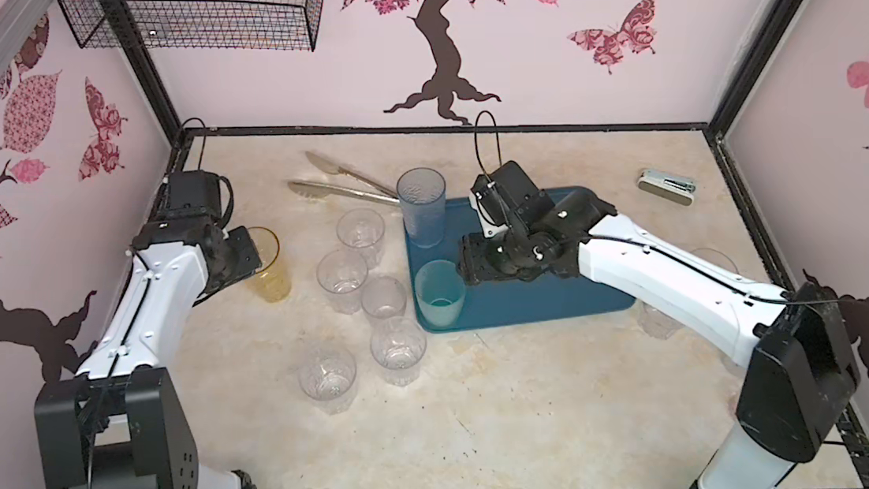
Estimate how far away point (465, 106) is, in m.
1.229
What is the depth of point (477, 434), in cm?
84.5
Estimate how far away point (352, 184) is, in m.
1.137
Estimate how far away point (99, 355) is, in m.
0.463
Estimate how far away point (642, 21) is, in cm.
110.4
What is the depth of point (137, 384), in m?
0.431
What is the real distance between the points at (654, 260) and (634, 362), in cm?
44.2
